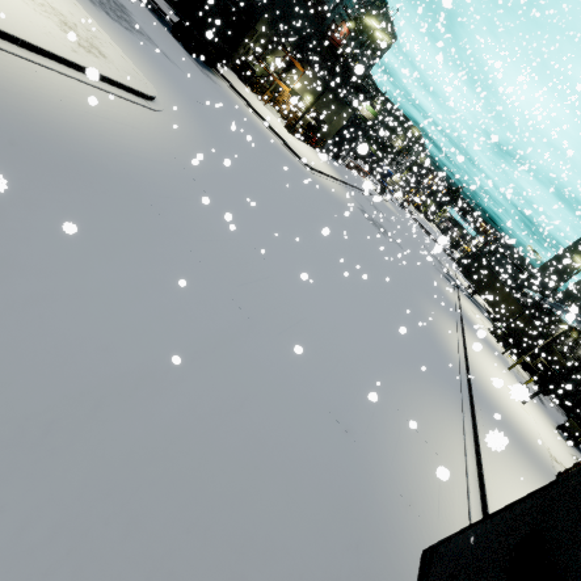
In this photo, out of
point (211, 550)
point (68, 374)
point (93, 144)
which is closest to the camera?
point (211, 550)

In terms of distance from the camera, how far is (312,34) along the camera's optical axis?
39.8m

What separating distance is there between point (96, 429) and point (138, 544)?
1.27 meters

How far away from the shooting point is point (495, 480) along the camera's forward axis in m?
11.6

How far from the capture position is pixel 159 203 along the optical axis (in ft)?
31.4

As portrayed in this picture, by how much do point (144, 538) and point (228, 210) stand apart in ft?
31.3

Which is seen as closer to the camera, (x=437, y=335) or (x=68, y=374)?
(x=68, y=374)

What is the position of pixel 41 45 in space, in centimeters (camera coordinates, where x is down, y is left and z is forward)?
(-588, 596, 1035)

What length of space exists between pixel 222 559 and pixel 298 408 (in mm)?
3330

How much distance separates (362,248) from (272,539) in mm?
19492

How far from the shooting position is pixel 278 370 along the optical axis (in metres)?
8.16

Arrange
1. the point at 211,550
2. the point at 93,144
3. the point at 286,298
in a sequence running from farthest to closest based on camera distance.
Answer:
1. the point at 286,298
2. the point at 93,144
3. the point at 211,550

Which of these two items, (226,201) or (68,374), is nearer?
(68,374)

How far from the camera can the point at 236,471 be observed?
5.64 meters

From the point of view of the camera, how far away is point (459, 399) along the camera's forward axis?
1596 cm

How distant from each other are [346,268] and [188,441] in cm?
1317

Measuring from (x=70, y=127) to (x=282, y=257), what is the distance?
6329mm

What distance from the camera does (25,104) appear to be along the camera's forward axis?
850 cm

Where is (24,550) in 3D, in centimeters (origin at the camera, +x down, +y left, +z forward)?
(212, 216, 349)

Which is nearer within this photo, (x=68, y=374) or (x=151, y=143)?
(x=68, y=374)

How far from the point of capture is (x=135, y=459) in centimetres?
475

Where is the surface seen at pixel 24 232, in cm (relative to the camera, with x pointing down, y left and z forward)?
(-80, 371, 602)

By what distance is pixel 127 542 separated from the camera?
4.08 m
